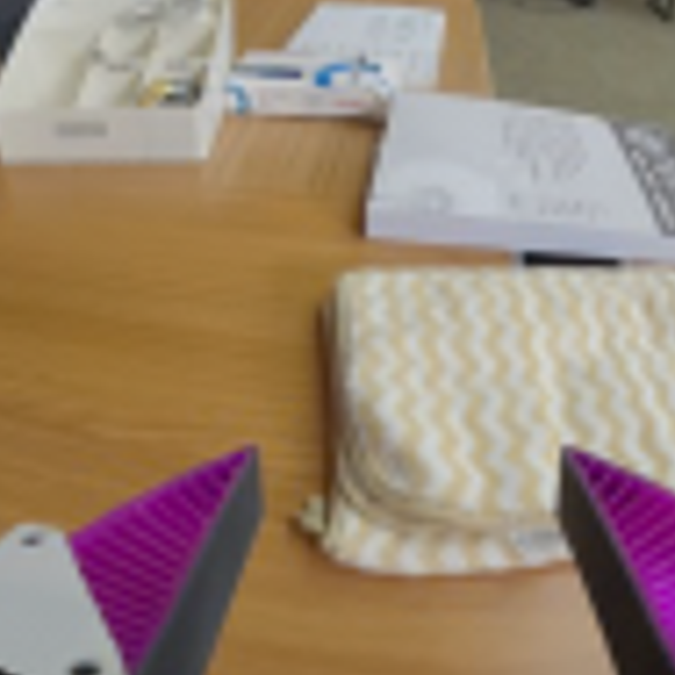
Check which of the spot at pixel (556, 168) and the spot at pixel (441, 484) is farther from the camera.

The spot at pixel (556, 168).

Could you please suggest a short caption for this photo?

Open gripper above a cluttered tabletop

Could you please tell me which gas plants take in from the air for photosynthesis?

Carbon dioxide

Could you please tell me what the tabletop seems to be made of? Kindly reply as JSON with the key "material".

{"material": "wood"}

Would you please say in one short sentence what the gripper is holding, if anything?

The gripper isn't holding anything.

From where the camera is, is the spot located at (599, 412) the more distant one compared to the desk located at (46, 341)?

No.

